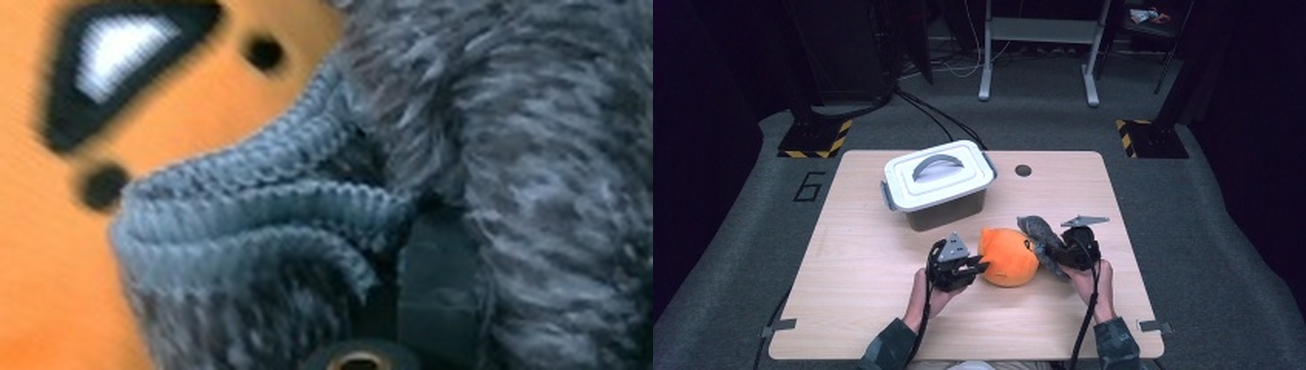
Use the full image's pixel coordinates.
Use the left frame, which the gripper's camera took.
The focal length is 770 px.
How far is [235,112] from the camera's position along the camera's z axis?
0.12 meters

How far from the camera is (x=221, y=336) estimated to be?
3.50 inches

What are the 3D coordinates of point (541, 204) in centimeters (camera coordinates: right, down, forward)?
(2.1, 0.2, 7.5)

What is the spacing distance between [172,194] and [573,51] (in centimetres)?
4.7

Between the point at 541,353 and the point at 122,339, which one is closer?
the point at 541,353

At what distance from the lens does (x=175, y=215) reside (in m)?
0.09

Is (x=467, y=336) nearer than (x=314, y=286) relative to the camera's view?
Yes

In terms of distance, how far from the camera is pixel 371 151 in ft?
0.31

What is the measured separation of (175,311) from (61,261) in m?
0.03

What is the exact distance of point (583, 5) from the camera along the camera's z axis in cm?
7.7

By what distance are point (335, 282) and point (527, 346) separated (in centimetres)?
2.6

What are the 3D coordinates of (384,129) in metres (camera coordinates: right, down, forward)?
(0.007, -0.006, 0.088)

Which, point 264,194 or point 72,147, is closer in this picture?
point 264,194

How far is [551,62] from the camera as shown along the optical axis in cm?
7.7

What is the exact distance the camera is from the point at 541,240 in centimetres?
7.5

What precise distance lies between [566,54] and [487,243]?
0.83 inches

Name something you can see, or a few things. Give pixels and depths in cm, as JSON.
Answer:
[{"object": "fuzzy grey knitted sock", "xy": [562, 1], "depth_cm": 7.7}]

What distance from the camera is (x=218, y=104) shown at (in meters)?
0.12
